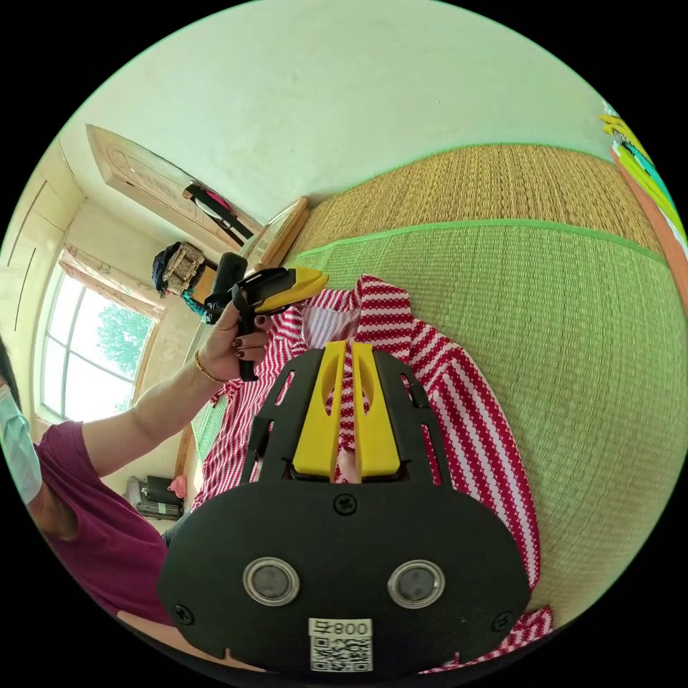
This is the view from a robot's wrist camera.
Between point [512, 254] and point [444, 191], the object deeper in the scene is point [444, 191].
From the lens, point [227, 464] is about 46 centimeters away.
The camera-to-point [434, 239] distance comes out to 30 centimeters.
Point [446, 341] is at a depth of 23 centimeters.
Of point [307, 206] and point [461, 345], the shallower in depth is point [461, 345].
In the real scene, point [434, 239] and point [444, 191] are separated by 16 centimeters, point to point.
